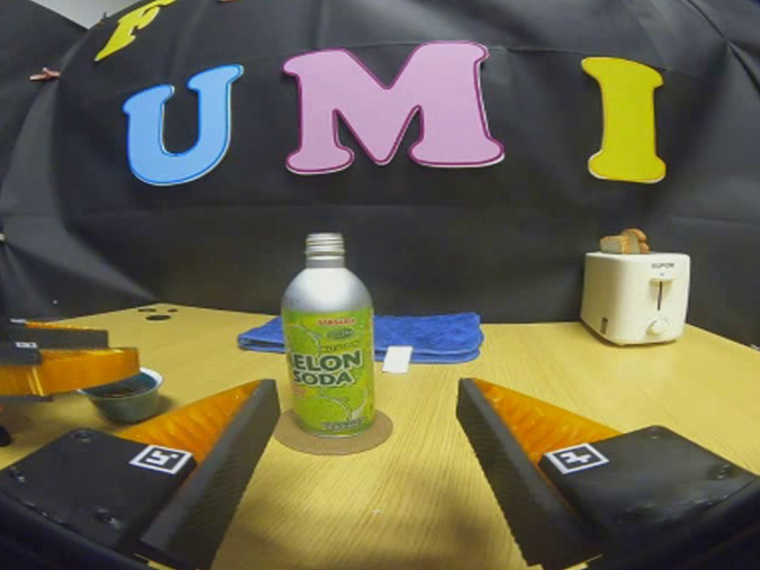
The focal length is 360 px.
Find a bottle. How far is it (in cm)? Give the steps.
Pixel: (328, 345)
Edges: (283, 337), (374, 333)
Apparent size = √((374 - 283)² + (337 - 333)²) = 91 px
Real size ≈ 6.5 cm
Depth = focal length · real size / apparent size = 360 · 6.5 / 91 = 25.7 cm
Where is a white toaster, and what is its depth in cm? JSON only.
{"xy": [635, 295], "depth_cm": 37.7}
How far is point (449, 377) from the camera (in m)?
0.380
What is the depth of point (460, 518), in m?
0.147
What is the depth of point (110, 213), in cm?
63.5
